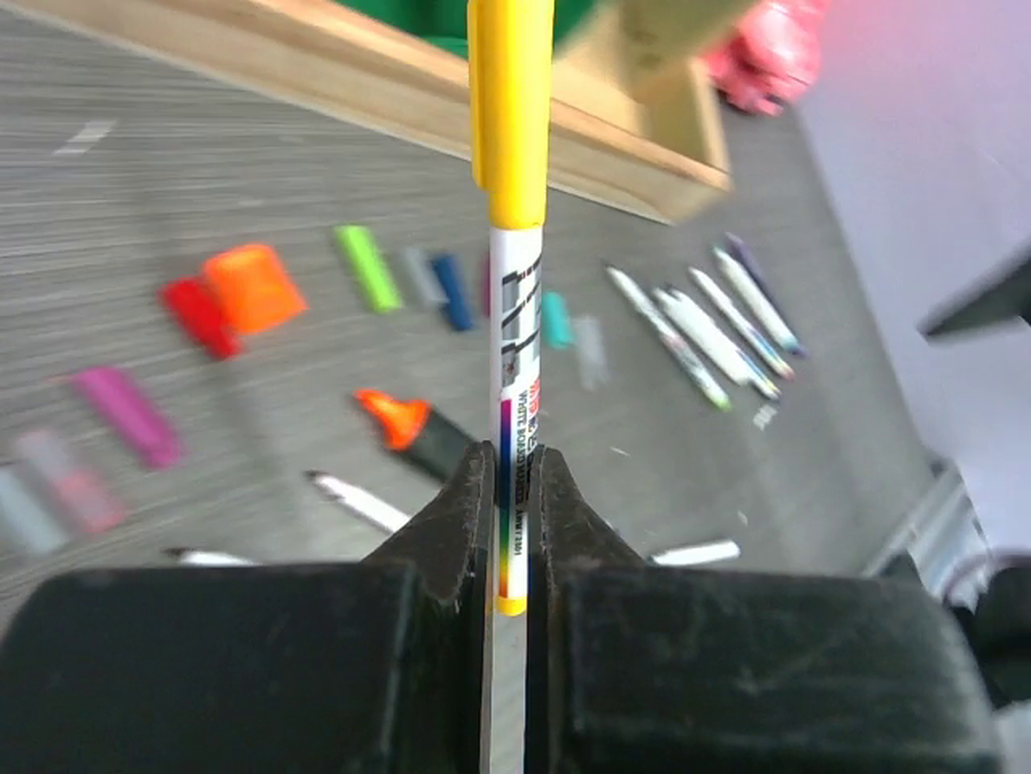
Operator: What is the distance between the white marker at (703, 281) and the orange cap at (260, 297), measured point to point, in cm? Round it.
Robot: Just about 33 centimeters.
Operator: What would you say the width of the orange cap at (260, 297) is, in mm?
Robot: Around 29 millimeters across.
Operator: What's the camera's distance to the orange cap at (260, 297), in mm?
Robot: It's 252 millimeters away.
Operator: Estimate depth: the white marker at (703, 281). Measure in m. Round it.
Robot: Roughly 0.47 meters.
